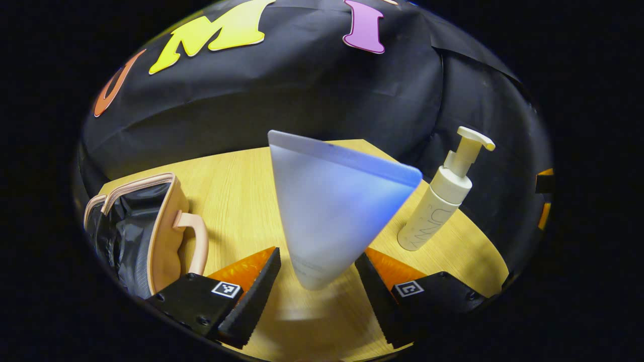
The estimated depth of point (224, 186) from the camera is 29 centimetres.
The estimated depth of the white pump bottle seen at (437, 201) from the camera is 14 centimetres.
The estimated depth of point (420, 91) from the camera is 39 centimetres.
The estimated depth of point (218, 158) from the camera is 37 centimetres.
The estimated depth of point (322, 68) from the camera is 34 centimetres.
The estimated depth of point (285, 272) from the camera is 17 centimetres.
